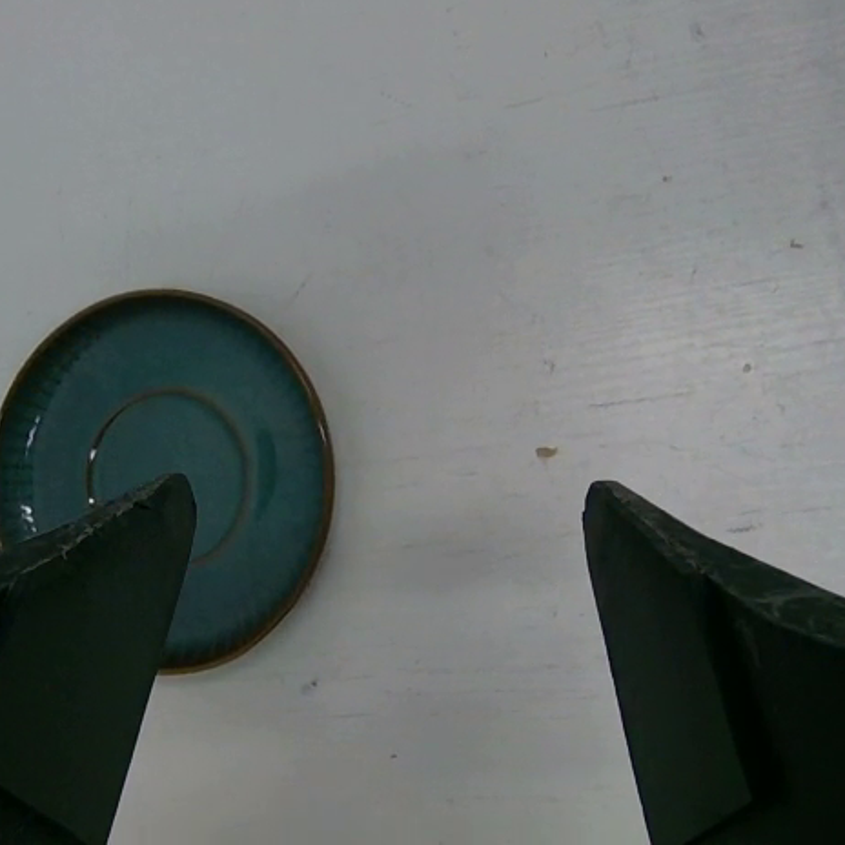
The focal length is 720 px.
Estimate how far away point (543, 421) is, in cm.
24.6
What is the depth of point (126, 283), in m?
0.282
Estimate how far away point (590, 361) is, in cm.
24.4
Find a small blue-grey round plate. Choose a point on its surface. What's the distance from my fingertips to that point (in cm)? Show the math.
Where the fingertips would meet: pixel (385, 495), depth ≈ 14.9 cm
Small blue-grey round plate: pixel (159, 381), depth ≈ 27.1 cm
Ahead = object depth - fingertip depth = 27.1 - 14.9 = 12.2 cm
Right of the fingertips ≈ -9.0 cm
Down from the fingertips ≈ -2.9 cm
Straight-line distance = √(ahead² + right² + down²) = √(12.2² + (-9.0)² + (-2.9)²) = 15.4 cm
